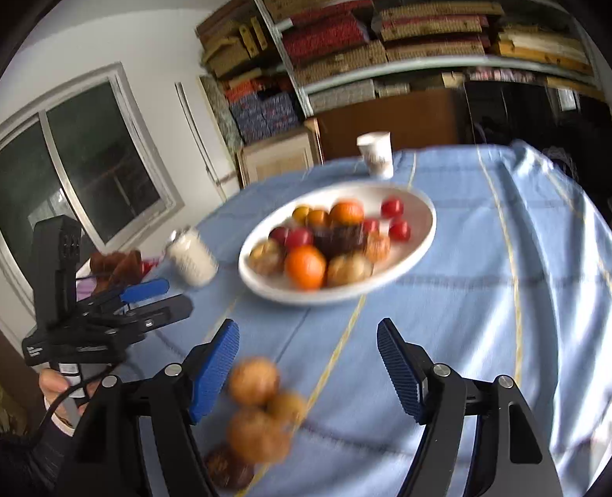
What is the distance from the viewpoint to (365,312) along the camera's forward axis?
8.65 inches

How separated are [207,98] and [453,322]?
187.8cm

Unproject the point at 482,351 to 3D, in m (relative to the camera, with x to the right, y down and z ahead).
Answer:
(0.138, 0.078, 0.137)

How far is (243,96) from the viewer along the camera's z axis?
146.5 cm

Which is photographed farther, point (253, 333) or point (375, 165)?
point (375, 165)

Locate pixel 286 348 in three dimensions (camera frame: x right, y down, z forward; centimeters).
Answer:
(-1.9, 9.5, 21.5)

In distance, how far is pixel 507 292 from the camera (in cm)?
16.4

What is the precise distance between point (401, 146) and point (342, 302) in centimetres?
119.0

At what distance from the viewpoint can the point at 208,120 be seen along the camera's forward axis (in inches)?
56.57

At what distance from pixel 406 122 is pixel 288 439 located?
133.7 cm

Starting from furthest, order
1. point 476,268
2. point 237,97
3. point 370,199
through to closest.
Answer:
point 237,97
point 370,199
point 476,268

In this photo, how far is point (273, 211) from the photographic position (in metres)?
0.519

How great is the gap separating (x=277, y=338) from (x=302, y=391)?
0.222 feet

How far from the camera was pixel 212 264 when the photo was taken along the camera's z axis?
0.376 m

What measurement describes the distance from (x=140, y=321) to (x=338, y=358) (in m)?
0.160

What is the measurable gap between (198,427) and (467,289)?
28.7 cm

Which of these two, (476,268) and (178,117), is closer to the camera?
(476,268)

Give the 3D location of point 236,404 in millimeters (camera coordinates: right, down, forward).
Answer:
(-63, 139, 176)

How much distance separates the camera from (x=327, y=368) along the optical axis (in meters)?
0.184

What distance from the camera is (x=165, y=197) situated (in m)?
1.356

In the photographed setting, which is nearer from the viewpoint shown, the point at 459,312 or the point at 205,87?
the point at 459,312

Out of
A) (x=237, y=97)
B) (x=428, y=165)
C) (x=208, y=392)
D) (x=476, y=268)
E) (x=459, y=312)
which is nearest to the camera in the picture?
(x=208, y=392)

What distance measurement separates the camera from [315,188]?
1.812 feet
